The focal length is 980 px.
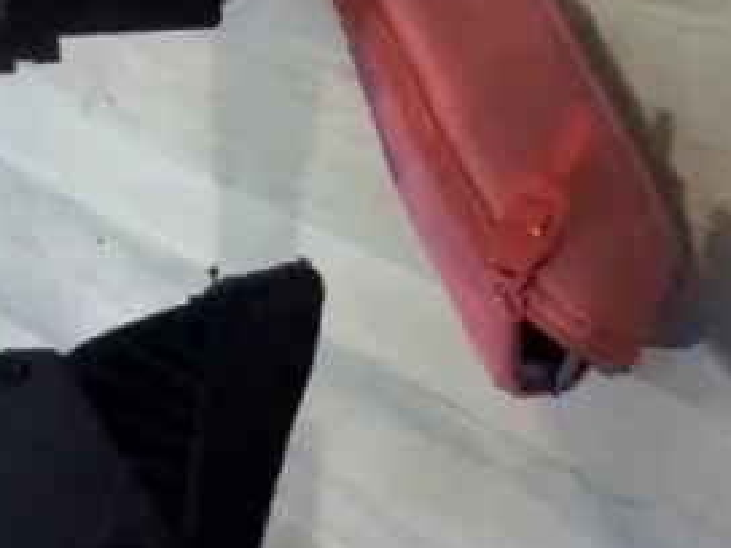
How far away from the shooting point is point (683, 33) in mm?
341

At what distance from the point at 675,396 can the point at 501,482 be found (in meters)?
0.091

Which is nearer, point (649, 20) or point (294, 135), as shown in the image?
point (649, 20)

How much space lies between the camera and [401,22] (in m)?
0.319

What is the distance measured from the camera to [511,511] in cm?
41.0

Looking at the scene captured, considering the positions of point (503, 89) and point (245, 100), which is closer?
point (503, 89)

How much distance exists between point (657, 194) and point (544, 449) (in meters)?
0.123

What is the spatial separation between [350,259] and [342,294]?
17 mm

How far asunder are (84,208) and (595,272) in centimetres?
37.4

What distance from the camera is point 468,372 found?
419 millimetres

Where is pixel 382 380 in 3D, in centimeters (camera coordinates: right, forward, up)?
(0.9, 45.2, -4.8)

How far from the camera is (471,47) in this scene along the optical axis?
1.047 feet

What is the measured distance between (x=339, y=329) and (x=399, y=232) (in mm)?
58

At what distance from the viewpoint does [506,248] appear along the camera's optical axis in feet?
0.972

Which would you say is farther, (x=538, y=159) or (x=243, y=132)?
(x=243, y=132)

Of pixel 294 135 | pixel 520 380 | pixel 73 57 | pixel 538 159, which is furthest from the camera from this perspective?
pixel 73 57

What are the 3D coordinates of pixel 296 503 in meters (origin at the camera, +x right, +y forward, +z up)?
(-0.031, 0.495, -0.110)

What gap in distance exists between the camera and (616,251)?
0.998 feet

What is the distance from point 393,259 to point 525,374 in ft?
0.413

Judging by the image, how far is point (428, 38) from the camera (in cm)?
31.7

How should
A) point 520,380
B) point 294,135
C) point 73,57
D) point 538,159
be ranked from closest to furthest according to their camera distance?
1. point 538,159
2. point 520,380
3. point 294,135
4. point 73,57

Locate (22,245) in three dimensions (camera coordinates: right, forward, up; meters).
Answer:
(-0.202, 0.637, 0.018)

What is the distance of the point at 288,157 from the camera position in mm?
481
